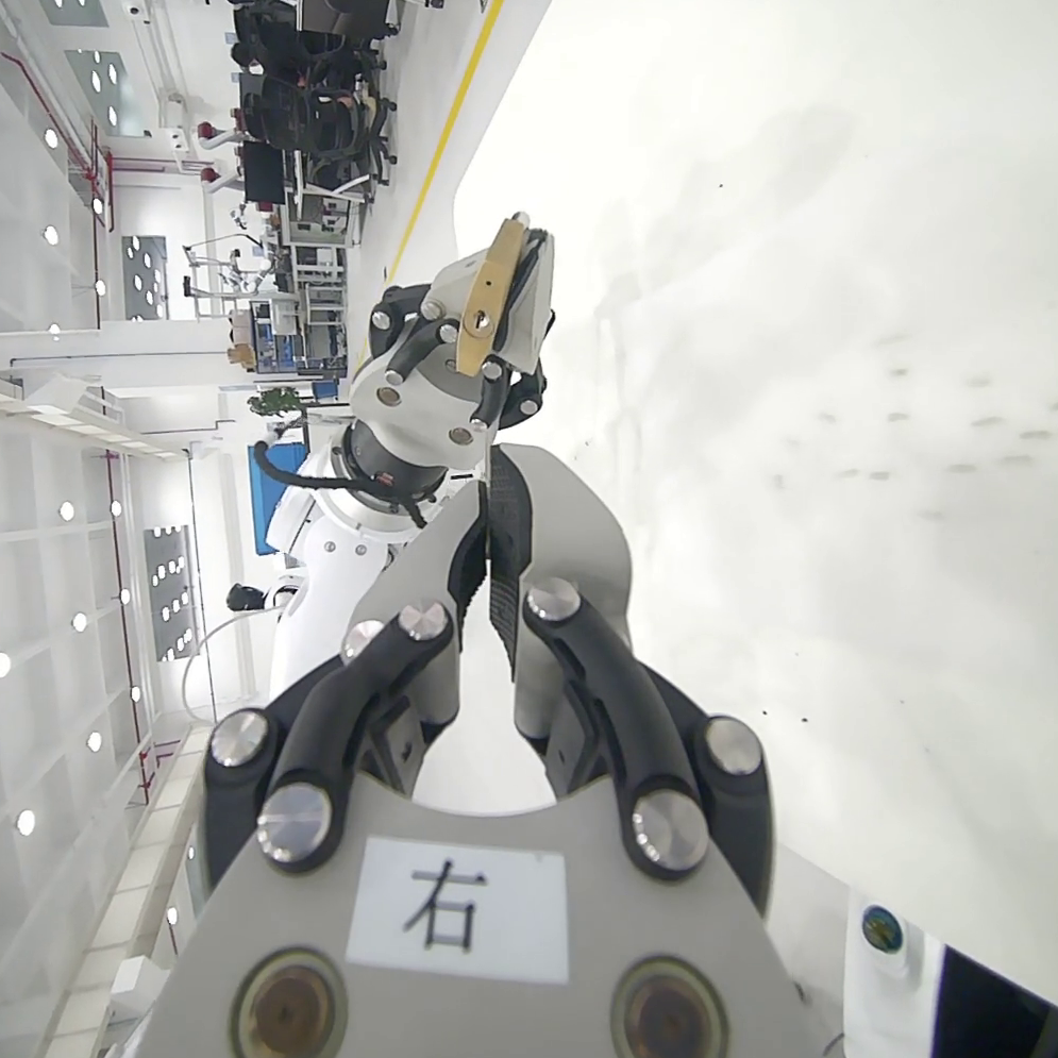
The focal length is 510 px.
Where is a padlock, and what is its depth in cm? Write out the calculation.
Position in the image: (489, 287)
Opposite edges: (463, 374), (512, 217)
Span in the image = sqrt((512 - 463)^2 + (374 - 217)^2) = 164 px
Real span ≈ 5.8 cm
Distance from the camera = focal length * real span / span in the image = 510 * 5.8 / 164 = 18.0 cm
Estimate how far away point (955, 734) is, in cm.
18.0
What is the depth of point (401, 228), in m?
3.690
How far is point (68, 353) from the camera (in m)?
4.077
